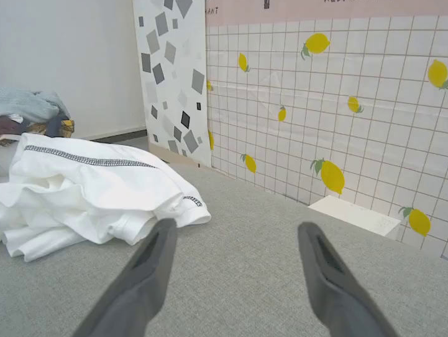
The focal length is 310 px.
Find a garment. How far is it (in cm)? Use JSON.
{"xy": [91, 191], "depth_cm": 31.4}
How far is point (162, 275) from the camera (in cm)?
9.3
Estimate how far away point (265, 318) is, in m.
0.236
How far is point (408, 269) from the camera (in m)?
0.292
